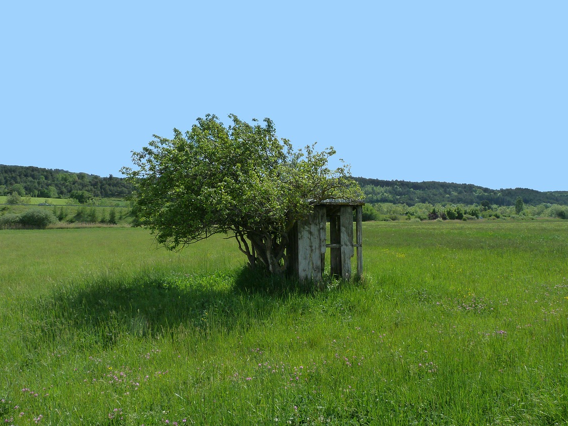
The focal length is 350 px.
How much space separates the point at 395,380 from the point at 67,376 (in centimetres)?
477

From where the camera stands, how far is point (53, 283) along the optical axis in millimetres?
11826

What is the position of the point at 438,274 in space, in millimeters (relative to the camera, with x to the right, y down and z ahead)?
(5428, 2161, 12529)

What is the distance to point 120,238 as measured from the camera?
41.2m

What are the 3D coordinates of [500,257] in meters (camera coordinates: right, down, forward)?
(10.15, 2.11, 16.74)

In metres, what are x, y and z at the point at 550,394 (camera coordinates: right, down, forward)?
(3.11, 2.12, 4.18)

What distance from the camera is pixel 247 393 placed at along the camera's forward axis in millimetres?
4379

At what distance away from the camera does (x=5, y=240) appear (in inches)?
1496

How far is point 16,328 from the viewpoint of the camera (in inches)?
301

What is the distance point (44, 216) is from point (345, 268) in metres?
81.7

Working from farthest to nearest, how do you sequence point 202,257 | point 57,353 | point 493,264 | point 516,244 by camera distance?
point 516,244, point 202,257, point 493,264, point 57,353

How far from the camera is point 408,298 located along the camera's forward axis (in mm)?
9391

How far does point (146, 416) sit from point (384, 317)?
5233 mm

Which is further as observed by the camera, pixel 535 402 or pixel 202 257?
pixel 202 257

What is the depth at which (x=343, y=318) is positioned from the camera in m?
7.90

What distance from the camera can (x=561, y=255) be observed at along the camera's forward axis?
1722 cm

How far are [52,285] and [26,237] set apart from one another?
4106cm

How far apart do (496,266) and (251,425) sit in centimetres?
1364

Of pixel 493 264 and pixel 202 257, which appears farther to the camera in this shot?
pixel 202 257

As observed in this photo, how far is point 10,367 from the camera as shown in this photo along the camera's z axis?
19.3ft

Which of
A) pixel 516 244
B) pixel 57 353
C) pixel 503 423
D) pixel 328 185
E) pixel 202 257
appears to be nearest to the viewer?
pixel 503 423

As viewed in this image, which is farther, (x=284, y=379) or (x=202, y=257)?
(x=202, y=257)

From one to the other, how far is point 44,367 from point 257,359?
11.6ft
